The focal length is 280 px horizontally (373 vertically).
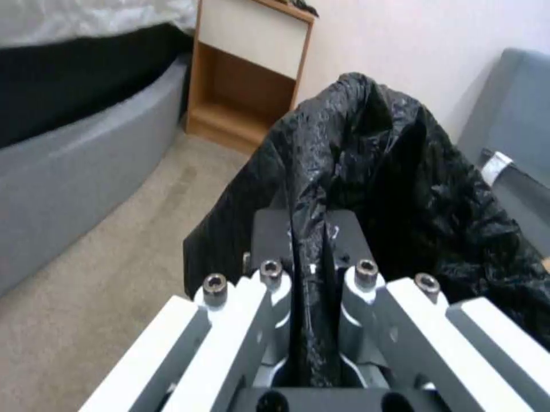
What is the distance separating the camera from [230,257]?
15.5 centimetres

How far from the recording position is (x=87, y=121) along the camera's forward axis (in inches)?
23.35

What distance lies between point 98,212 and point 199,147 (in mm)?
479

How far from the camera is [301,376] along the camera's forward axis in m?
0.094

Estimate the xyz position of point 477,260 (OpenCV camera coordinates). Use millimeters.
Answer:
(156, 31, 214)

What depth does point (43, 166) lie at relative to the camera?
49.1 cm

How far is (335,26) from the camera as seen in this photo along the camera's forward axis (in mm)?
1253

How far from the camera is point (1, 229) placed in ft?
1.481

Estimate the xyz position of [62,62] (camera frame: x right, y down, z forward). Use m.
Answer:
(-0.390, -0.198, 0.508)

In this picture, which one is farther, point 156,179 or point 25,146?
point 156,179

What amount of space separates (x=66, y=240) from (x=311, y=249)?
0.660m

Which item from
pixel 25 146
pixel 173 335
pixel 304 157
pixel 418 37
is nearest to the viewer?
pixel 173 335

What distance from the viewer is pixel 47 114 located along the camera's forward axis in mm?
505

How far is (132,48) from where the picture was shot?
2.351 ft

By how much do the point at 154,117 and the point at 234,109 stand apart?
20.19 inches

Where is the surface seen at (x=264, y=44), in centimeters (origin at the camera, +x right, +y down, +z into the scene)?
(-3.8, -42.8, 98.6)

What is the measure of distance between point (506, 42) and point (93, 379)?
1.670 meters

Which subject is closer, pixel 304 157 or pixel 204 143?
pixel 304 157

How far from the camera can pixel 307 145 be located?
12.8cm

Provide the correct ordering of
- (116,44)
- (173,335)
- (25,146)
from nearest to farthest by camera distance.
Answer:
(173,335) → (25,146) → (116,44)

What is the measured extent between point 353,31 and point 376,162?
1.244m

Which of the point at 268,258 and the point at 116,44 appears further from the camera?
the point at 116,44

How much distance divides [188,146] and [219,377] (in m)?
1.062
